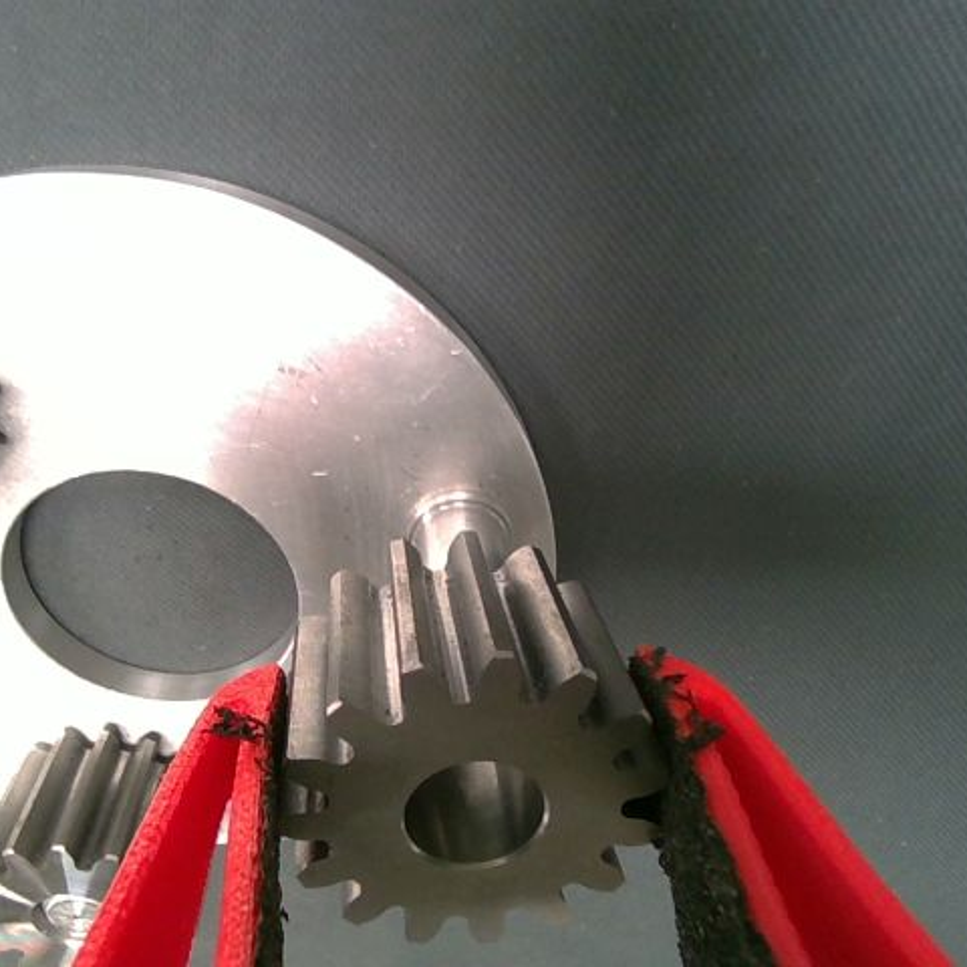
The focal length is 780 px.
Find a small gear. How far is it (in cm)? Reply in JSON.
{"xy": [462, 649], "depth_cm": 8.0}
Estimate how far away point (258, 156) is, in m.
0.104
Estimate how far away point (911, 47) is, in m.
0.099
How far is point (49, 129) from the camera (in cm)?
10.2
